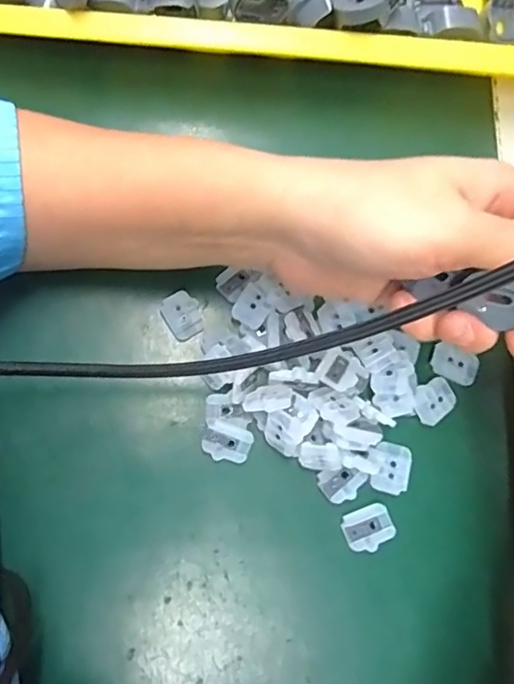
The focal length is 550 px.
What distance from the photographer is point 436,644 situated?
25.8 centimetres

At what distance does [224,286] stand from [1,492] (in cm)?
14.1

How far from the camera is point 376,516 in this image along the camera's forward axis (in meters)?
0.256

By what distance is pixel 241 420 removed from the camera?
25.4 cm

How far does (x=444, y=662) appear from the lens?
255mm

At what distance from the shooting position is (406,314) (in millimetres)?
183

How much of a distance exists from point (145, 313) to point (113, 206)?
3.10 inches

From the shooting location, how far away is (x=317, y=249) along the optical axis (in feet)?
0.682

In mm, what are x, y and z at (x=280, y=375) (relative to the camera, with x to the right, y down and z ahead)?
(8, 14, 248)

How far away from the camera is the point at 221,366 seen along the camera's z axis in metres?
0.214

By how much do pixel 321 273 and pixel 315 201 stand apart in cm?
3.6

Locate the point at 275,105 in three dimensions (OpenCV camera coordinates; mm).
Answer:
(8, -134, 307)

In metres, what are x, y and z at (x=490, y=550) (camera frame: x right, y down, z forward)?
(0.102, 0.092, 0.269)

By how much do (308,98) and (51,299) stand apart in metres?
0.179

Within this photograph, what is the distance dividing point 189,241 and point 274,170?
44 mm

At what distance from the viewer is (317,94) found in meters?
0.304

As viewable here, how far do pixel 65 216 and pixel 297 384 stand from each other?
124 mm

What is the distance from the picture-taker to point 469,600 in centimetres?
26.3
